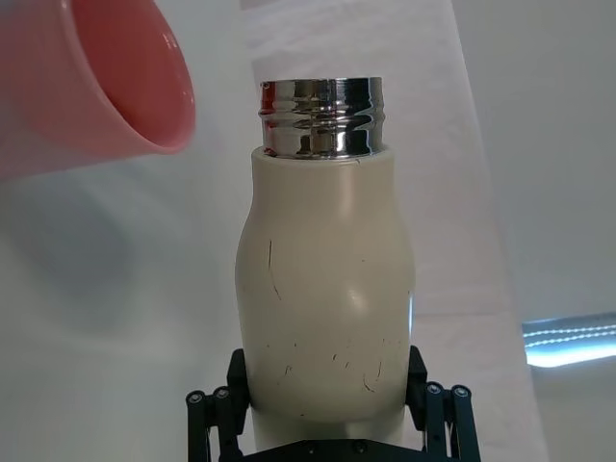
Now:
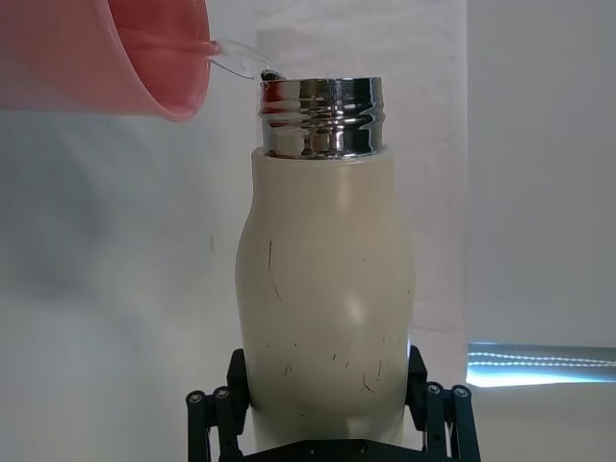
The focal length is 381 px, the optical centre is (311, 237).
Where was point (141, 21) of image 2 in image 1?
[129, 75]
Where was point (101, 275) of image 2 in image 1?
[140, 306]
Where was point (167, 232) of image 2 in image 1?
[196, 260]
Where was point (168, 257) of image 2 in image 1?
[201, 283]
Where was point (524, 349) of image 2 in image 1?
[586, 321]
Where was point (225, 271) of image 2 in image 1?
hidden
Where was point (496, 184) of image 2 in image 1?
[519, 156]
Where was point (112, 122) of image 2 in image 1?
[128, 169]
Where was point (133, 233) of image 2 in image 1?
[163, 265]
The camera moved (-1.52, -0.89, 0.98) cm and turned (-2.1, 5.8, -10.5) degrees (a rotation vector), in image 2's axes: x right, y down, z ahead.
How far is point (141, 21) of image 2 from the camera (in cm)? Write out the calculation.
In image 1: (129, 75)
Lens distortion: small
Without the rotation = (129, 75) rotated by (2.1, -5.8, 10.5) degrees = (112, 13)
Disparity in x = 112 - 141 = -29 px
Pixels from centre = 112 - 311 = -199 px
Depth = (focal length · move right - pixels from centre · move ahead) / disparity = (381 · (-1.52) - (-199) · 0.98) / (-29) = (-579.12 - (-195.02)) / (-29) = -384.1 / (-29) = 13.2 cm
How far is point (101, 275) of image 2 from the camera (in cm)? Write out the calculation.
In image 1: (140, 306)
Lens distortion: small
Without the rotation = (140, 306) rotated by (2.1, -5.8, 10.5) degrees = (83, 258)
Disparity in x = 83 - 101 = -18 px
Pixels from centre = 83 - 311 = -228 px
Depth = (focal length · move right - pixels from centre · move ahead) / disparity = (381 · (-1.52) - (-228) · 0.98) / (-18) = (-579.12 - (-223.44)) / (-18) = -355.68 / (-18) = 19.8 cm
